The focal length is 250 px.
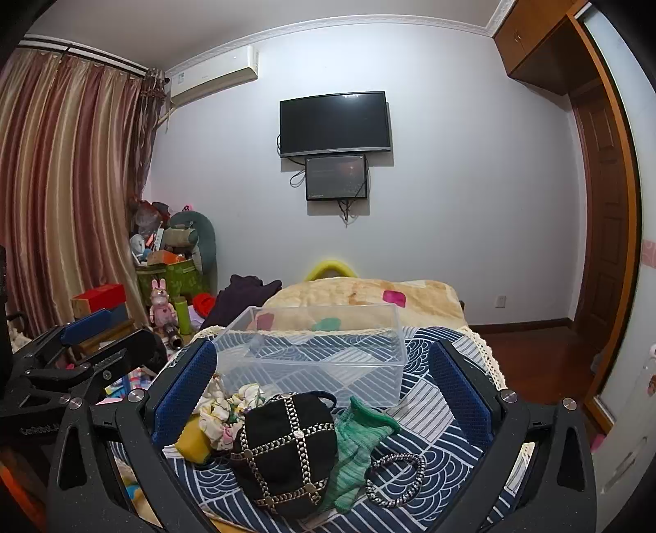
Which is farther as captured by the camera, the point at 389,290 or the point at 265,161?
the point at 265,161

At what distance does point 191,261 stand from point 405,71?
6.792 ft

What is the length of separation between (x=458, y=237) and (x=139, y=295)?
2307 mm

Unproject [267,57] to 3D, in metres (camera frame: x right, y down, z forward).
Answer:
(-0.431, -1.720, 1.449)

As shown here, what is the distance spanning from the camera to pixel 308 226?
1.714 m

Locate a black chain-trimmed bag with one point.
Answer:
[287,443]

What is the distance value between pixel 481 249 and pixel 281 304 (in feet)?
4.711

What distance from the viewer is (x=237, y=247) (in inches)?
72.71

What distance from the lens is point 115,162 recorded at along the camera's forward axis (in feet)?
4.363

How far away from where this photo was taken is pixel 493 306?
1.583m

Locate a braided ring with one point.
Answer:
(396, 480)

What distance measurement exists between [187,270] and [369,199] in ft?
4.388

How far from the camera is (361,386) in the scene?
258 mm

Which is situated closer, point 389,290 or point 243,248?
point 389,290

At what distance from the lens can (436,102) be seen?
4.374 ft

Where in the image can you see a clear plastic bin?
(316, 349)

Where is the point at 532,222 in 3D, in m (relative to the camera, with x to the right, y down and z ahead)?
(1.571, -0.370, 1.374)

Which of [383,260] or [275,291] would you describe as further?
[383,260]

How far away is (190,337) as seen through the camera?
103.0cm

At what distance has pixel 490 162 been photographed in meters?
1.356
